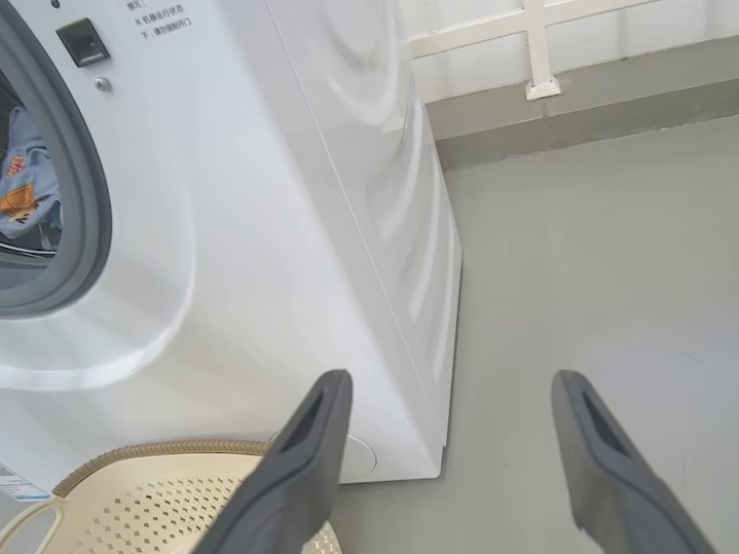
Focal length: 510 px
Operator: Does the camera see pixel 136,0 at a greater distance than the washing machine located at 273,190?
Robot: no
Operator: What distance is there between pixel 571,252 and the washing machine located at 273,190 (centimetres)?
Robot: about 51.2 cm
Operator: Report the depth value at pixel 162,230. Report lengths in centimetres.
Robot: about 36.0 cm
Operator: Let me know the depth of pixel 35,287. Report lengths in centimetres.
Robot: about 42.7 cm
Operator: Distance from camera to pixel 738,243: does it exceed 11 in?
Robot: yes
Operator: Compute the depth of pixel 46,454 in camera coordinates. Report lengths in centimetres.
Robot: about 56.2 cm
